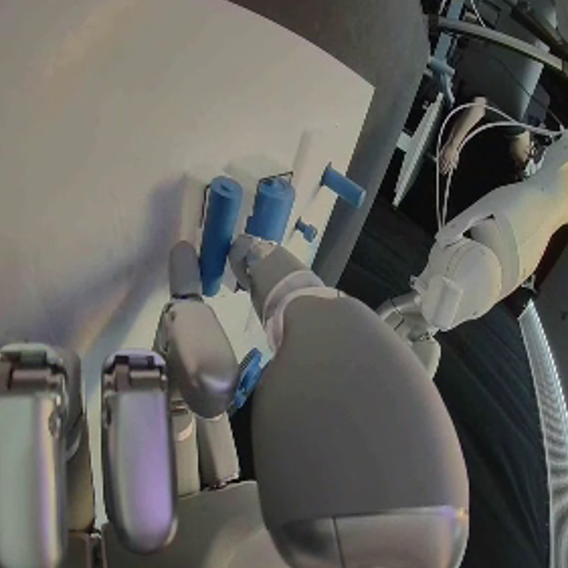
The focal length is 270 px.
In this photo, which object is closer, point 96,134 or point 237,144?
point 96,134

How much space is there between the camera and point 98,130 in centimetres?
7.6

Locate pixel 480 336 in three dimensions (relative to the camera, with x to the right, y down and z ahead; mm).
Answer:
(1412, 251, 1681)

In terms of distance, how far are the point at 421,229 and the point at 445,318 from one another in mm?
2153

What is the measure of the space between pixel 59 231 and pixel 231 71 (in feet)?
0.312

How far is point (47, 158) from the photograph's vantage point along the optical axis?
0.063 m

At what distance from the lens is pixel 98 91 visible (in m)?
0.070

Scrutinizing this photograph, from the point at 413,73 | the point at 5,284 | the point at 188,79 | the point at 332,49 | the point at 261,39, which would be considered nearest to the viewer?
the point at 5,284

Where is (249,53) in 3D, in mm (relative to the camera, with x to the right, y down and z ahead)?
(-14, -94, 121)

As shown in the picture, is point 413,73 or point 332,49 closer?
point 332,49

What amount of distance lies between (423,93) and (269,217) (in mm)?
1704

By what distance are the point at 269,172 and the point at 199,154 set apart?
6.9 cm

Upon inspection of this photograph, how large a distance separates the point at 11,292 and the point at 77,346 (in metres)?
0.043

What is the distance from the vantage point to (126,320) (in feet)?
0.413

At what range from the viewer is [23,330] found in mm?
73

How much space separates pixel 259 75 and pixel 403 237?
2.169m

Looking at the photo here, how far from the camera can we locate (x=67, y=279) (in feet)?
0.283

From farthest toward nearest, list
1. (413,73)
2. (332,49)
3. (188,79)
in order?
(413,73) → (332,49) → (188,79)

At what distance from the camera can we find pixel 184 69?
0.313 ft

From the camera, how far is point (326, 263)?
1.748 feet

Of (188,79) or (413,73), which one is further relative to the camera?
(413,73)

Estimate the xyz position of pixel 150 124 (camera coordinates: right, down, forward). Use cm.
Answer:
(-5.0, -5.3, 9.4)

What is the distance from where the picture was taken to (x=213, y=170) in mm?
136
